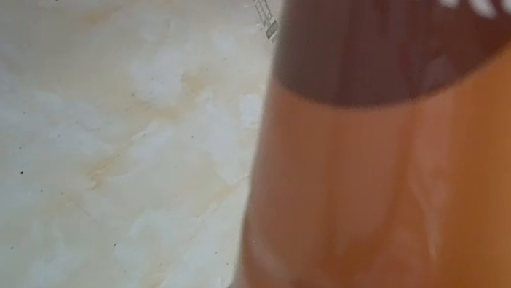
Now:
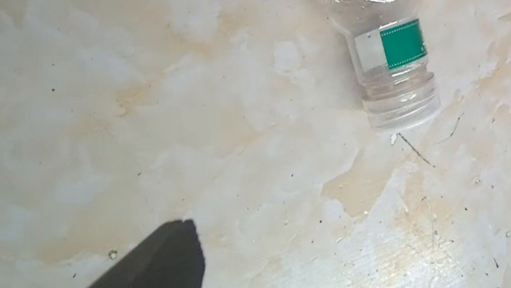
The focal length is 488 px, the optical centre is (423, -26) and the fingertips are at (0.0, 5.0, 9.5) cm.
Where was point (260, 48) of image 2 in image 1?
[225, 104]
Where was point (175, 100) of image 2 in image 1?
[145, 166]
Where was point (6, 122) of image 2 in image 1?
out of view
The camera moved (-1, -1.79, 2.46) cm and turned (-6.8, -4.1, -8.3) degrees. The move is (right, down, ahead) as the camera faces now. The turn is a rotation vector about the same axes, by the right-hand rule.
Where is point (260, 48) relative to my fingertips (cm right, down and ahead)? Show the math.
Match in image 1: (225, 104)
Lens distortion: small, but non-square pixels can throw off triangulation
Estimated depth ≈ 26.5 cm
Right of the camera ≈ -8.9 cm
Down from the camera ≈ 3.8 cm
Offset = (right, down, depth) − fingertips = (-8.9, 3.8, 26.5) − (0.0, 5.0, 9.5) = (-8.9, -1.2, 17.0) cm
Is that point where the fingertips would close? no
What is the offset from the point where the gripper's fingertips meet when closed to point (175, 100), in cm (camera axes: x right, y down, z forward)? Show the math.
Match in image 1: (145, 166)
Lens distortion: small, but non-square pixels can throw off triangulation
Estimated depth ≈ 24.2 cm
Right of the camera ≈ -12.3 cm
Down from the camera ≈ 5.9 cm
Offset = (right, down, depth) − fingertips = (-12.3, 5.9, 24.2) − (0.0, 5.0, 9.5) = (-12.3, 0.9, 14.7) cm
Is that point where the fingertips would close? no
